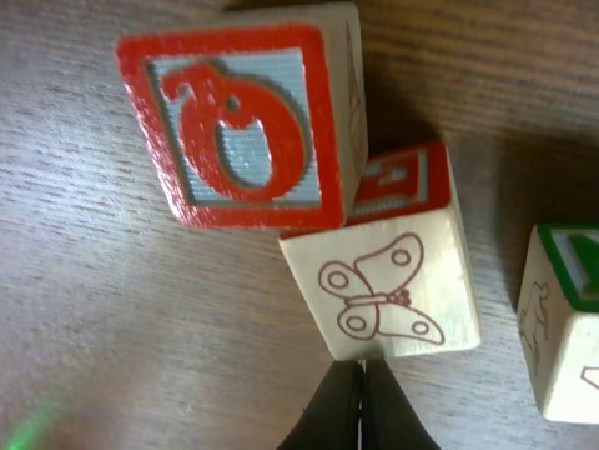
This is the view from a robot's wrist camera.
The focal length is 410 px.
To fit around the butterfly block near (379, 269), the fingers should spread 3.0 centimetres.
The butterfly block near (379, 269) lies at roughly 6.8 centimetres from the camera.
